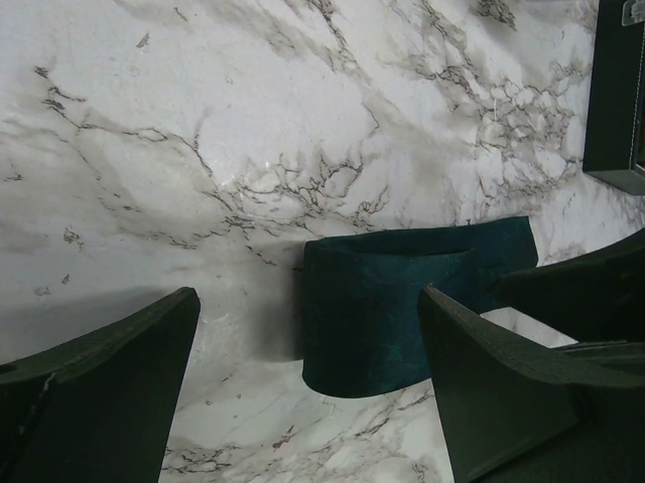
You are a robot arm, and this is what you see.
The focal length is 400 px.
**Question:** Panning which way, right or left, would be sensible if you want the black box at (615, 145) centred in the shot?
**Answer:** right

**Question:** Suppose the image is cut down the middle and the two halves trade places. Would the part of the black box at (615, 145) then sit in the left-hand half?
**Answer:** yes

